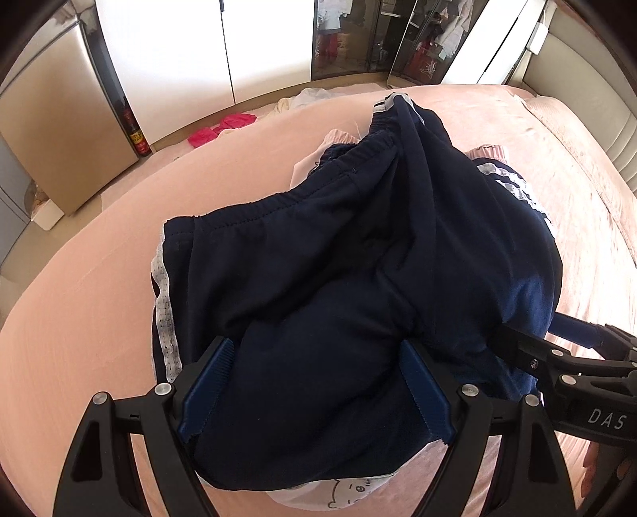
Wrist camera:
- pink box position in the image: not in view
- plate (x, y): not in the image
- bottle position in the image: (137, 139)
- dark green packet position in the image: not in this picture
